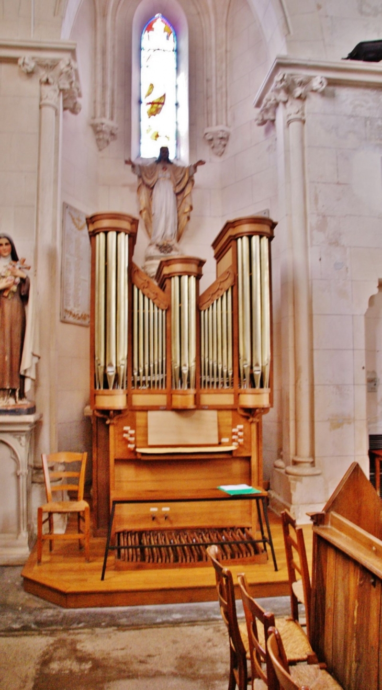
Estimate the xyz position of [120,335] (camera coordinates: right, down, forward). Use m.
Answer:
(-0.68, -0.09, 4.95)

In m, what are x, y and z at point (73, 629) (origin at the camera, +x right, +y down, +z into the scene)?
(-0.84, 2.03, 3.64)

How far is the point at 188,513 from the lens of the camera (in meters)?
5.08

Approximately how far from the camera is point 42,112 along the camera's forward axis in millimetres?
6020

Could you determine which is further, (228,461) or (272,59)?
(272,59)

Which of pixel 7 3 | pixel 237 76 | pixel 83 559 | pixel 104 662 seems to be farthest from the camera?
pixel 237 76

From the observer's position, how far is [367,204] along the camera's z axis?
255 inches

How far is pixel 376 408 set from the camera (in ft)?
22.1

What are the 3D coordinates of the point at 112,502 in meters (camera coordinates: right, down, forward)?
(-0.68, 1.37, 4.44)

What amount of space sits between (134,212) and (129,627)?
6.16m

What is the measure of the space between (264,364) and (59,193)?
127 inches

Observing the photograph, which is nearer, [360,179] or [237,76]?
[360,179]

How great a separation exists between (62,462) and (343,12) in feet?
22.2

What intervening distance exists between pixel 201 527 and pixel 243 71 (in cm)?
699

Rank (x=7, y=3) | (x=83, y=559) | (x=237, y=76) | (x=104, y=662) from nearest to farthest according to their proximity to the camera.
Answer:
(x=104, y=662) < (x=83, y=559) < (x=7, y=3) < (x=237, y=76)

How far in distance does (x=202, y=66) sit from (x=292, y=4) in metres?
2.32

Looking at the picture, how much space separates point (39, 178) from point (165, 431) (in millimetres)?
3297

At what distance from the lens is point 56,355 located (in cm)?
606

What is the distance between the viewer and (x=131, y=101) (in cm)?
841

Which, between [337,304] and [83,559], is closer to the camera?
[83,559]

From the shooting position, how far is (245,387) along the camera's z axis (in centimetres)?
510

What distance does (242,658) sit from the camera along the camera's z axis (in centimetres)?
233

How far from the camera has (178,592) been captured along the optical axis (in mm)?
4078
